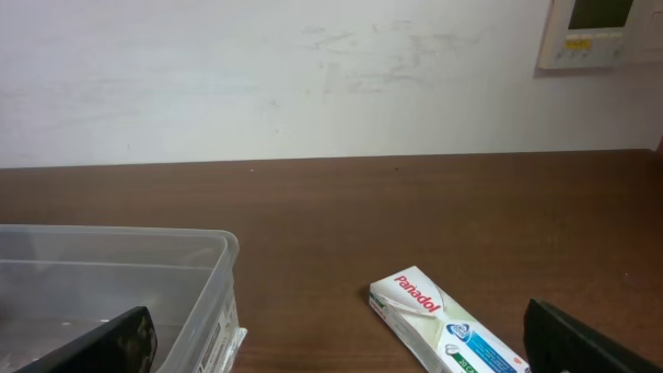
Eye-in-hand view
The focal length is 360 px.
- Which one, up or down in the camera frame, makes the tool point straight at the white cardboard Panadol box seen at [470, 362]? Reply in plain English.
- Move down in the image.
- How far must the jaws travel forward to reach the level of the container seen at [67, 275], in millimetres? Reply in plain English.
- The container seen at [67, 275]: 164 mm.
- what sideways move puts the gripper in line with the container seen at [67, 275], in millimetres? Reply in plain English.
- Just about 214 mm left.
- how much further does the gripper need to advance to be level with the white cardboard Panadol box
In millimetres, please. Reply in plain English.
- 98 mm forward.
